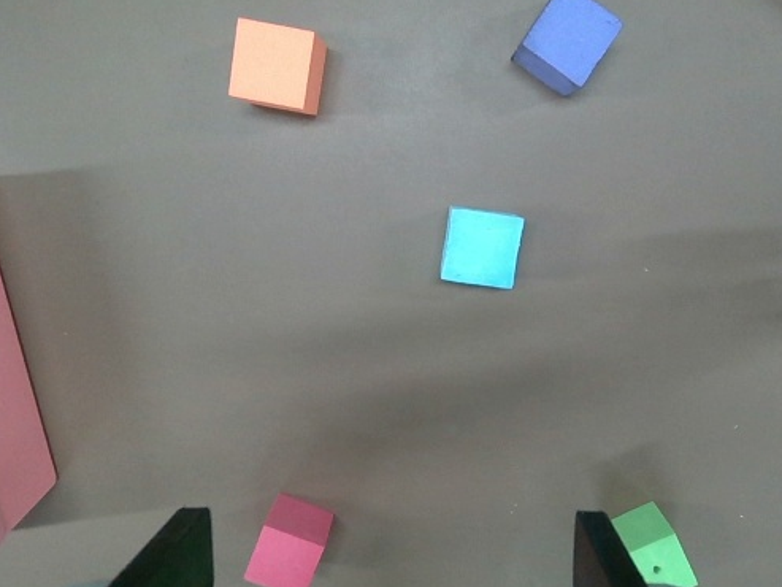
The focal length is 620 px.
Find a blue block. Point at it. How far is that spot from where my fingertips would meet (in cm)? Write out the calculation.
Where the fingertips would meet: pixel (396, 524), depth ≈ 16.4 cm
Blue block: pixel (484, 238), depth ≈ 50.6 cm
Forward = object depth - fingertip depth = 50.6 - 16.4 = 34.2 cm
Right of the fingertips ≈ 5.1 cm
Down from the fingertips ≈ -10.6 cm
Straight-line distance = √(forward² + right² + down²) = √(34.2² + 5.1² + (-10.6)²) = 36.2 cm
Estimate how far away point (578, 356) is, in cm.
58.8
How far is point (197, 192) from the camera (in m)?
0.55
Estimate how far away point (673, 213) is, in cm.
56.5
